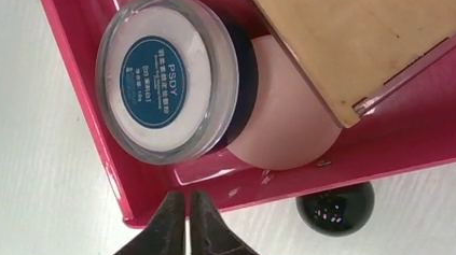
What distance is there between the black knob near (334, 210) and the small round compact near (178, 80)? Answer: 78mm.
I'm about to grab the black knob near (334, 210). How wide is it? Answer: 27mm.
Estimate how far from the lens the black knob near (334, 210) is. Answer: 179mm.
